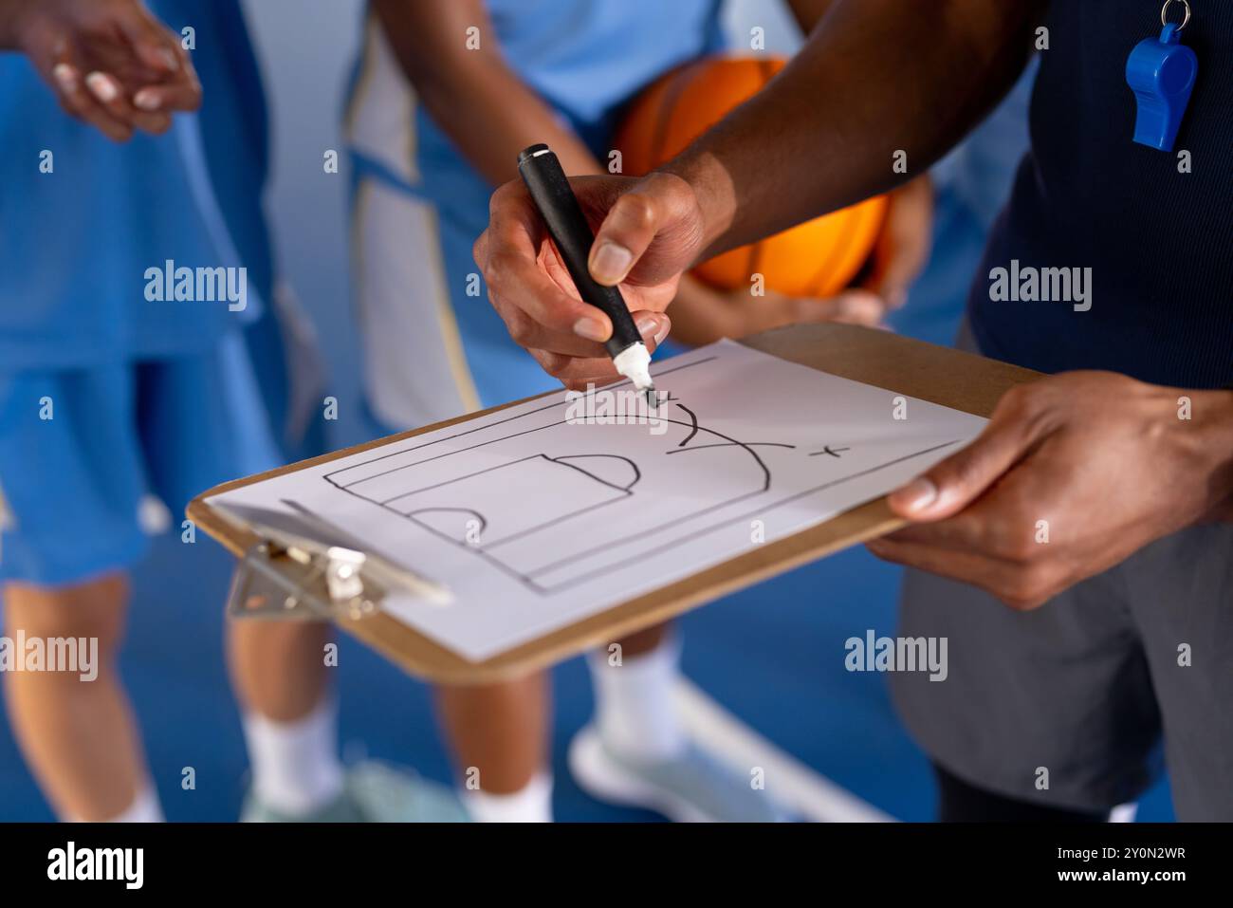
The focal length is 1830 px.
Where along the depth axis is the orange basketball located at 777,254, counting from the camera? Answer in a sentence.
The orange basketball located at 777,254 has a depth from the camera of 53.7 inches.
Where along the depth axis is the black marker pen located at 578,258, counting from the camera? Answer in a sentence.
The black marker pen located at 578,258 has a depth from the camera of 32.7 inches.
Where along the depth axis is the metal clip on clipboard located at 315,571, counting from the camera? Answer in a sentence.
The metal clip on clipboard located at 315,571 has a depth from the camera of 28.1 inches.
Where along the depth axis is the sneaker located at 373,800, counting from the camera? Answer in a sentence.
The sneaker located at 373,800 has a depth from the camera of 61.8 inches.
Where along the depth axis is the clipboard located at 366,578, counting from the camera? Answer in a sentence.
The clipboard located at 366,578 has a depth from the camera of 27.9 inches.
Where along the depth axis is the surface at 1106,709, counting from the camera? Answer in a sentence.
The surface at 1106,709 has a depth from the camera of 38.7 inches.
